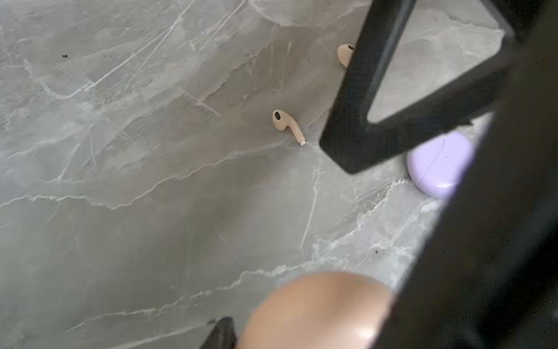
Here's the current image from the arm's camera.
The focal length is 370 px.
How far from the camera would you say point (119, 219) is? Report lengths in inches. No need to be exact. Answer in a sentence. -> The camera sees point (119, 219) at a depth of 12in.
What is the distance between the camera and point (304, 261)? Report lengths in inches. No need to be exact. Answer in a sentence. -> Seen from the camera, point (304, 261) lies at a depth of 10in.
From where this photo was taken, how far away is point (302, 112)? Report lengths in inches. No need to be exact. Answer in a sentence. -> The depth at point (302, 112) is 12in.
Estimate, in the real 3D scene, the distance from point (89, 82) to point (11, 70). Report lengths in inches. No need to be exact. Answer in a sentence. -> The distance from point (89, 82) to point (11, 70) is 3in.
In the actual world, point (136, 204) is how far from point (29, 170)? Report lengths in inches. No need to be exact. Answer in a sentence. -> The real-world distance between point (136, 204) and point (29, 170) is approximately 4in.
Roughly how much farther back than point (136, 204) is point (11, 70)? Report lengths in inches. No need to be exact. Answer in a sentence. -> The front-to-back separation from point (136, 204) back to point (11, 70) is 2in.
